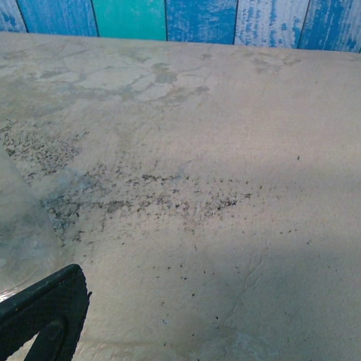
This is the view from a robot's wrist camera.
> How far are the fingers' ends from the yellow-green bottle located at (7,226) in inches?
About 7.1 inches
